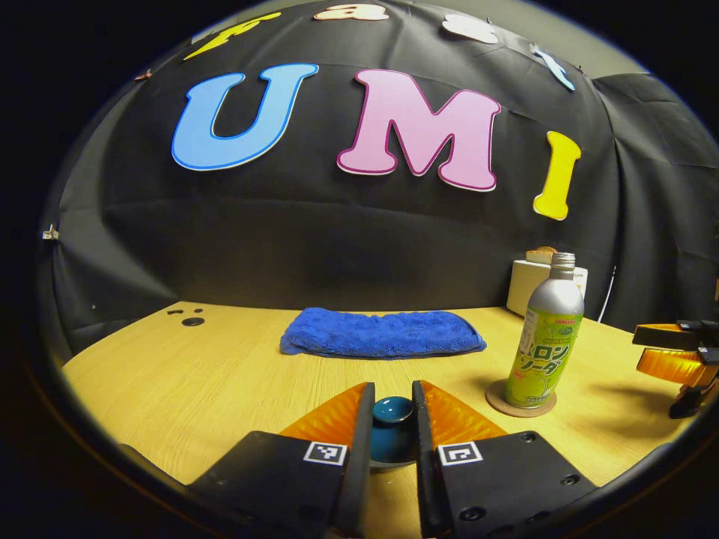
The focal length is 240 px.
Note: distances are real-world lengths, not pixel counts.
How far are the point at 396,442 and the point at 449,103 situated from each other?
2.051 feet

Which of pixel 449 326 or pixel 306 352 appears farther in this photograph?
pixel 449 326

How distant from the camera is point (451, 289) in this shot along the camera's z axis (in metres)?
0.507

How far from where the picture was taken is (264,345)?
0.343m

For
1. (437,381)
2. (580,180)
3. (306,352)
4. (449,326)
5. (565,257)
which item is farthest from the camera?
(580,180)

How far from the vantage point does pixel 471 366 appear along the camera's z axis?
0.276m

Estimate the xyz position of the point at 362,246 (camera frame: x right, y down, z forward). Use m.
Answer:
(0.005, -0.051, 0.465)

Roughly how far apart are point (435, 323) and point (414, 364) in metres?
0.119

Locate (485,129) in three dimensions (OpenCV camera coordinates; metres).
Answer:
(0.269, -0.366, 0.399)

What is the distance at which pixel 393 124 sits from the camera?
0.392 meters

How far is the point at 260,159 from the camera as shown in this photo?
0.391 meters

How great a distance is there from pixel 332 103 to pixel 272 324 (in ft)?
1.682

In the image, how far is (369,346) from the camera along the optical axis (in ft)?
1.030

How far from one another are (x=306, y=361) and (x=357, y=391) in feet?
0.655

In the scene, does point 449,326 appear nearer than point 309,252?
Yes

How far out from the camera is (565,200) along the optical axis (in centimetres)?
43.8

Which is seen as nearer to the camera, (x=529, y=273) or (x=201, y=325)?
(x=201, y=325)

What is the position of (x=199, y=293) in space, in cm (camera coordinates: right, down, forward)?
(-38.9, 6.1, 48.3)

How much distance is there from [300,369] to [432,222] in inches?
15.02

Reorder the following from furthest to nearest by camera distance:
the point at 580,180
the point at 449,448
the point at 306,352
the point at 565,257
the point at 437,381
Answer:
the point at 580,180 → the point at 306,352 → the point at 437,381 → the point at 565,257 → the point at 449,448

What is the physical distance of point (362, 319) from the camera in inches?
16.71

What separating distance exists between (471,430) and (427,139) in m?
0.507

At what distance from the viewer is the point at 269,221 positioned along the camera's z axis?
1.426 ft
